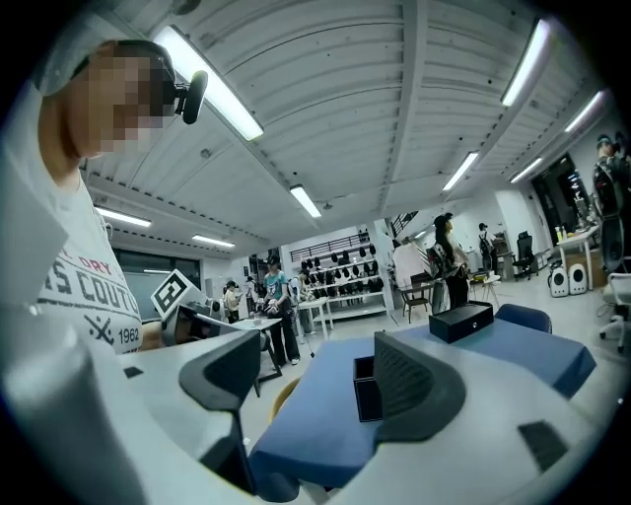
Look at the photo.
A straight line from the spot at (x=300, y=358) to the holder near (x=361, y=388) would be 2.3m long.
Looking through the camera, the holder near (x=361, y=388) is about 0.2m away.
In this image, the depth of the spot at (x=211, y=269) is roughly 4.0m.
From the camera's viewpoint, the farther of the spot at (x=331, y=151) and the spot at (x=236, y=300) is the spot at (x=236, y=300).
In this image, the depth of the spot at (x=276, y=363) is roughly 1.5m.
The estimated depth of the spot at (x=199, y=157) from the camera is 1.4m.
